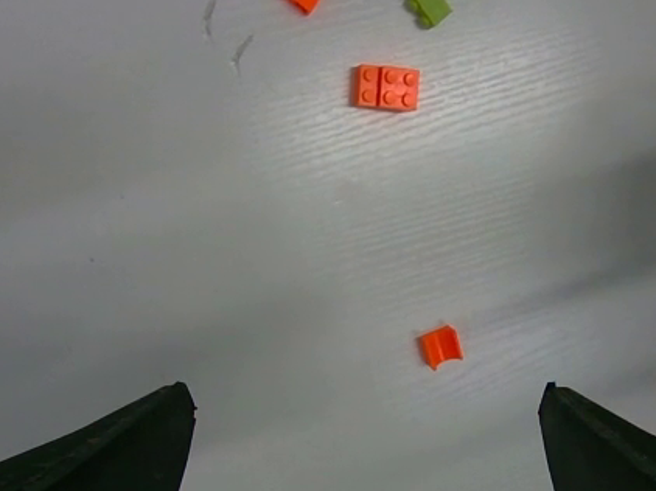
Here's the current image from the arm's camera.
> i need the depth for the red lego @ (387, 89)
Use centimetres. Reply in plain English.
Roughly 24.7 centimetres.
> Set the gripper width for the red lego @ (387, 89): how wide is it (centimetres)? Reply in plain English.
My estimate is 1.7 centimetres.
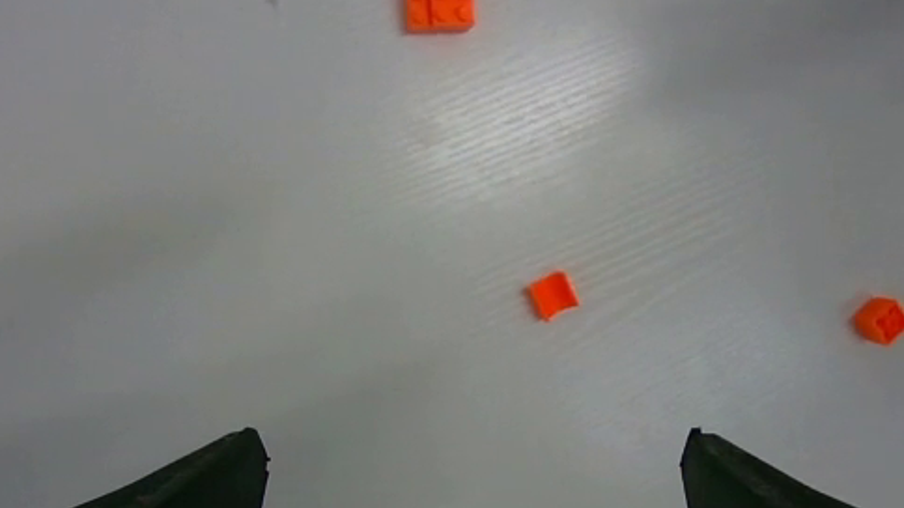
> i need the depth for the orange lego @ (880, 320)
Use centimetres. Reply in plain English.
Roughly 33.7 centimetres.
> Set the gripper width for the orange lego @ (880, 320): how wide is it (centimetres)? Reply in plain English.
My estimate is 2.1 centimetres.
